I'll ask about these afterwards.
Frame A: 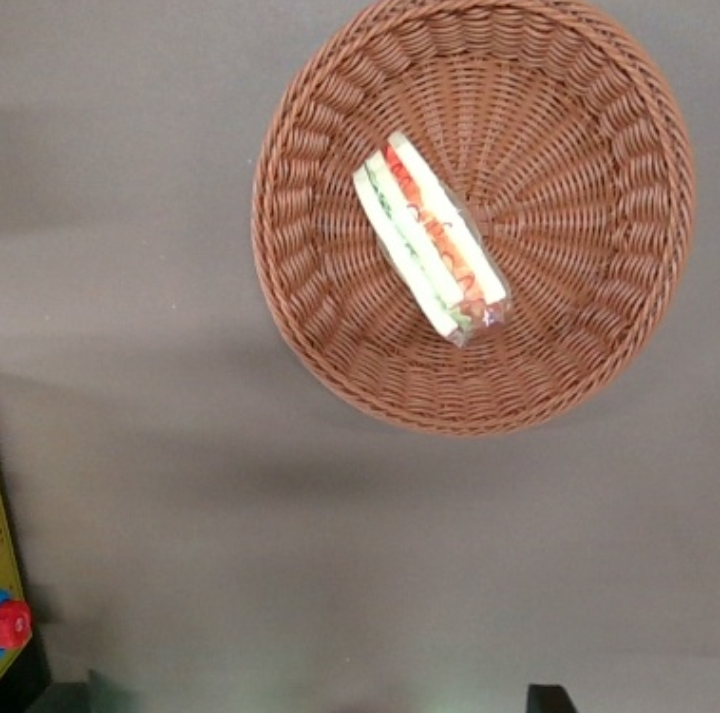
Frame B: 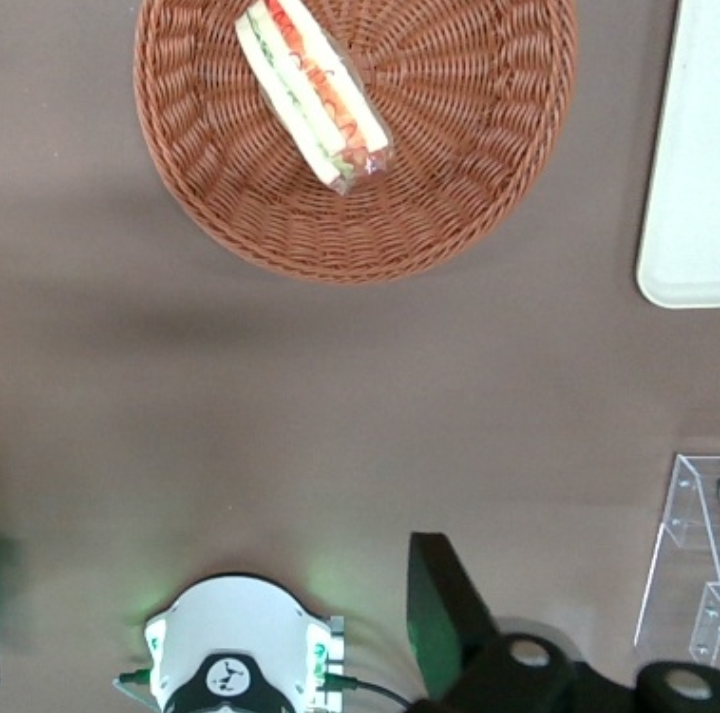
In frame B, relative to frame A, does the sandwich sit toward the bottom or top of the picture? Top
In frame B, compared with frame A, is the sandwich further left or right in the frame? Left
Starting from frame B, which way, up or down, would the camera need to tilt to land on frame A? Up
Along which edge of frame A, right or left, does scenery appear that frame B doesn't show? Left
